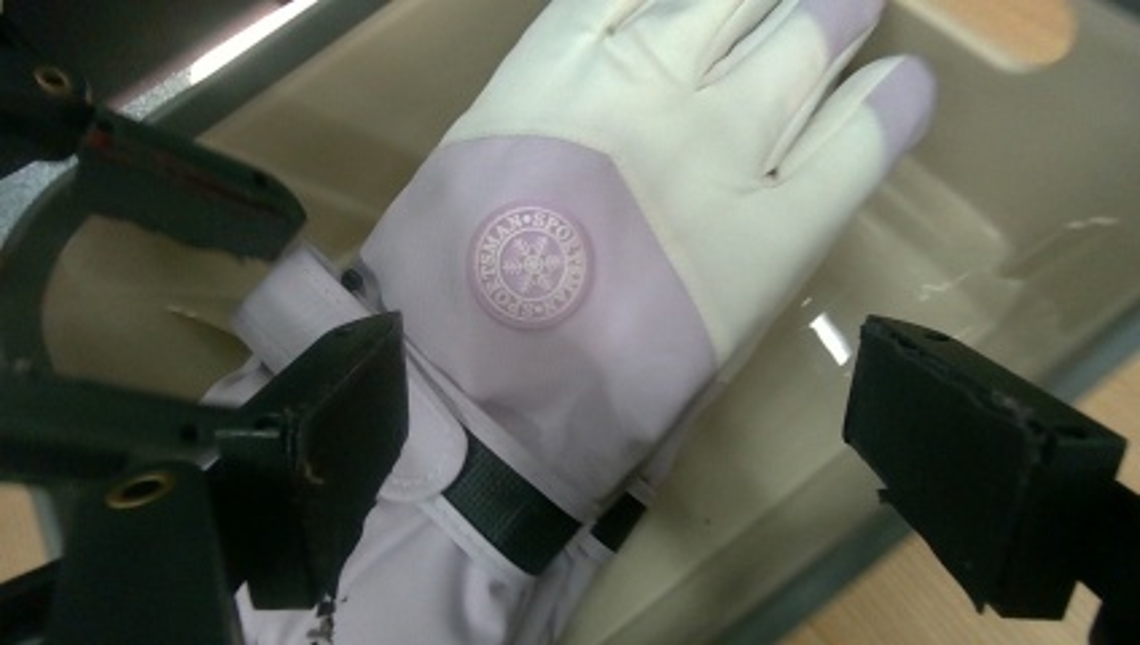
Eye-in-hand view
How wide is the round raised badge at pixel <533, 267> where the fingers would close on it in centimetres? A rough figure will do.

3 cm

At what distance from the camera does the white glove at pixel <633, 173> appear in centimetres? A rough figure will do.

14 cm

